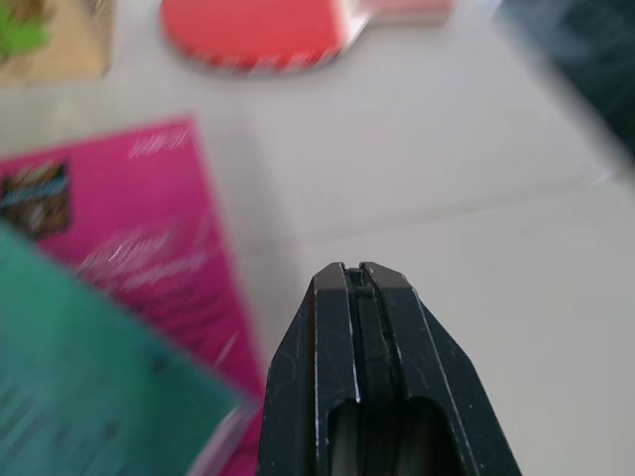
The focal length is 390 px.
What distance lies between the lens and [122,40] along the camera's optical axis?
1.042 ft

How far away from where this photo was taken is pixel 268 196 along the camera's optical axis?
0.800ft

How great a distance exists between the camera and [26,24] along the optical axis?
9.51 inches

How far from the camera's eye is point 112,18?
0.320 meters

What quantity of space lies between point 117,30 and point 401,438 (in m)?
0.378

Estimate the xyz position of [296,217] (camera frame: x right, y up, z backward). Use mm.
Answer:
(-10, 13, -237)

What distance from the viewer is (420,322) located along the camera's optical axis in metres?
0.068

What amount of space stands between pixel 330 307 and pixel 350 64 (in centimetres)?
29.5

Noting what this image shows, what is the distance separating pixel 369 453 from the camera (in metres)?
0.062

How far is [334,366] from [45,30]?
0.299 m

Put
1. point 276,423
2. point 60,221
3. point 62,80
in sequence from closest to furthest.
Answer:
point 276,423
point 60,221
point 62,80

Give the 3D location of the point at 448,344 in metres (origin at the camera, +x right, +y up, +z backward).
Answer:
(0.023, -0.018, -0.066)

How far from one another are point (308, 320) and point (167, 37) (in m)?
0.329

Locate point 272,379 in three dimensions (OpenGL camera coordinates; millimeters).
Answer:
(-6, -22, -62)

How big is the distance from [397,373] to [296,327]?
0.020 m

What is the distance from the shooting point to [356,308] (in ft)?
0.239

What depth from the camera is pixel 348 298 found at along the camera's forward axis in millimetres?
73

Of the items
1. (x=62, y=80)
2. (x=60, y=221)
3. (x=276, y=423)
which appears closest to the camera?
(x=276, y=423)

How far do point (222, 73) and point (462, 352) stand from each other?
297mm

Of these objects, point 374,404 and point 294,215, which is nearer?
point 374,404

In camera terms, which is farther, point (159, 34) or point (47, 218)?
point (159, 34)

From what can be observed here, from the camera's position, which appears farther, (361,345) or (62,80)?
(62,80)

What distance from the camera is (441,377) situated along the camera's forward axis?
0.060 m
